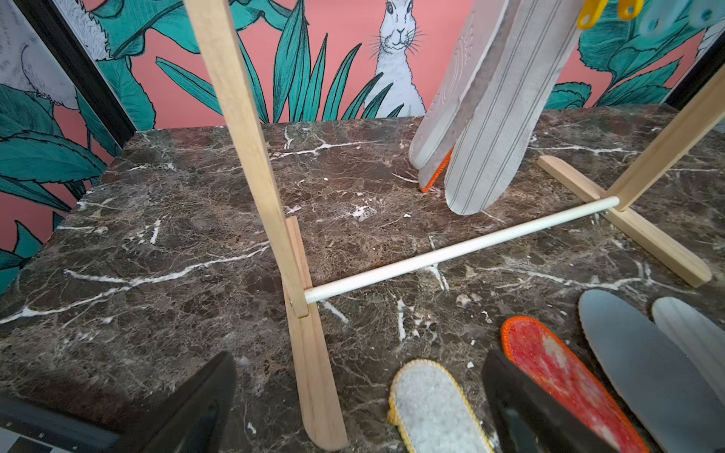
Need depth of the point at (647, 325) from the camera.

The depth is 244 mm.

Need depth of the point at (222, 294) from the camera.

The depth is 273 mm.

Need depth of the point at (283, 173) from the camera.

The depth is 403 mm.

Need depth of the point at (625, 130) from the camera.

The depth is 486 mm.

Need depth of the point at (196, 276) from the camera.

The depth is 287 mm.

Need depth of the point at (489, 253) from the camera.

The depth is 307 mm.

